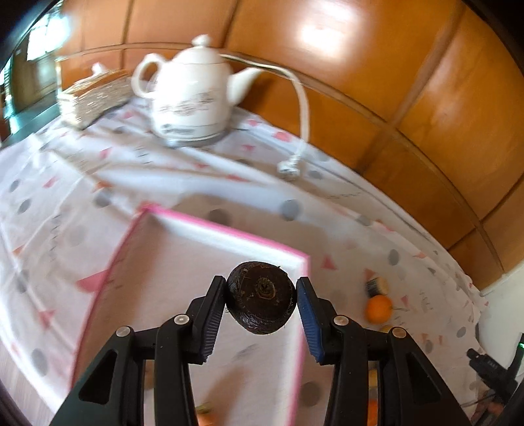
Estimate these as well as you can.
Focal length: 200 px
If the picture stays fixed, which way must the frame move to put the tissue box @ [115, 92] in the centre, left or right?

left

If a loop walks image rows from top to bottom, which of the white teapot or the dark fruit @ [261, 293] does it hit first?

the white teapot

